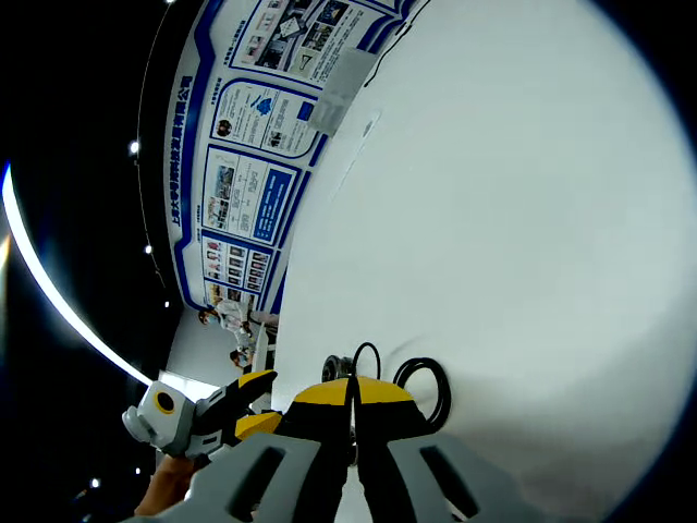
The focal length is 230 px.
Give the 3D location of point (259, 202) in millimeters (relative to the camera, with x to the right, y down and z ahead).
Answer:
(-1047, -760, 2362)

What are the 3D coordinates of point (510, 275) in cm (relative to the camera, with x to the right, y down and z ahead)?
(7.2, 0.2, 8.8)

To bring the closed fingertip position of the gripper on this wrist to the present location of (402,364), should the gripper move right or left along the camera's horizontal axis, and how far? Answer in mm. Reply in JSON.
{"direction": "right", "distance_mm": 27}

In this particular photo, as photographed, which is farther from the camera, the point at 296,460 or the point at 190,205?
the point at 190,205

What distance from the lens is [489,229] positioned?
10.6cm

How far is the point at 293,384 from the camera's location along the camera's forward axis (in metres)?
0.404

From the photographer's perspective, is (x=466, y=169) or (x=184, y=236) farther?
(x=184, y=236)

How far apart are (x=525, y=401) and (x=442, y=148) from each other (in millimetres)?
181

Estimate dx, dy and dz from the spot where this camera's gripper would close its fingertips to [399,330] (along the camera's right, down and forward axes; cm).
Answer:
(2.9, -1.9, 3.3)

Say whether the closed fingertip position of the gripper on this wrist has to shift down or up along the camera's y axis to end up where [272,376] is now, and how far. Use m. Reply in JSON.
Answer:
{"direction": "down", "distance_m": 0.056}

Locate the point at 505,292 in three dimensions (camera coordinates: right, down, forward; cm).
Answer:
(7.0, 1.0, 8.8)

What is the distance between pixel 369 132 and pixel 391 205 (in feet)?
0.821

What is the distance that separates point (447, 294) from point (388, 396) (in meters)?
0.067

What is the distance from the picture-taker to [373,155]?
0.323 metres

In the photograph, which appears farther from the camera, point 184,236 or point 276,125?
point 184,236

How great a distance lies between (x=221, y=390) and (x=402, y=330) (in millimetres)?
223

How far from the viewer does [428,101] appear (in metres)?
0.196

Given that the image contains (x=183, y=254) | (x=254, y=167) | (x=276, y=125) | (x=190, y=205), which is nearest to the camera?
(x=276, y=125)

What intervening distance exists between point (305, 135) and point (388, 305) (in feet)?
7.121

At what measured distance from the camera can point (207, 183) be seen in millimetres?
2064

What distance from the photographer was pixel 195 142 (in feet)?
5.494

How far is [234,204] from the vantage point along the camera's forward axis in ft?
7.628

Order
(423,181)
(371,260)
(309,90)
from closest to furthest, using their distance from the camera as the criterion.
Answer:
(423,181) → (371,260) → (309,90)

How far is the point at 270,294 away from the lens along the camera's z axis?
3583mm

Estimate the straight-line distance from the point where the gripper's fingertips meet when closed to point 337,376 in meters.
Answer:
0.073

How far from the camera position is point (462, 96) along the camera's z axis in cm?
14.2

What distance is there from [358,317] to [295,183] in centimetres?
232.4
